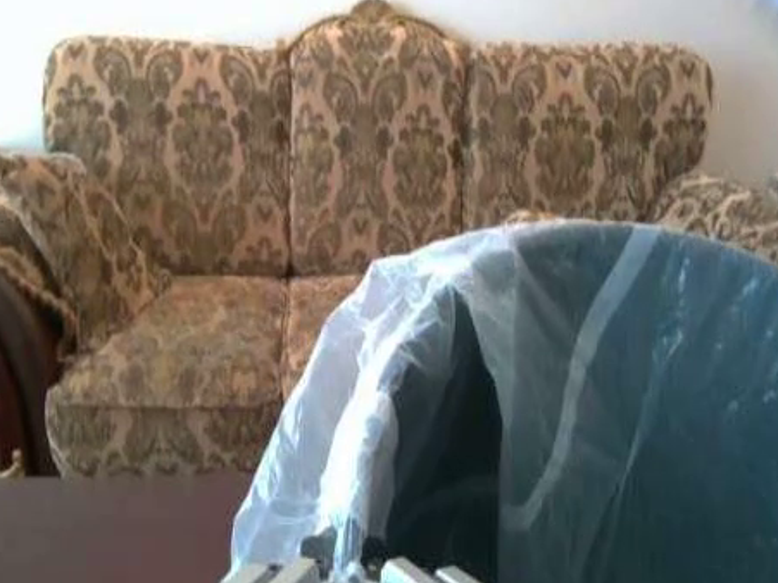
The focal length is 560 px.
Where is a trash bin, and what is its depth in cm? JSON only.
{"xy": [601, 418], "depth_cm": 25.3}
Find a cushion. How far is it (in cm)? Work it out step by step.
Pixel: (178, 397)
Edges: (62, 376), (278, 376)
Apparent size = 278 − 62 = 216 px
Actual size ≈ 49.1 cm
Depth = focal length × actual size / apparent size = 560 × 49.1 / 216 = 127.3 cm
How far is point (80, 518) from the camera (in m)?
0.80
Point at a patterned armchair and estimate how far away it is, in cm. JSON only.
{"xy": [263, 169], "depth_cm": 172.5}
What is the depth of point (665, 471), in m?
0.26
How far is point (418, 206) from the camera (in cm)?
173.4
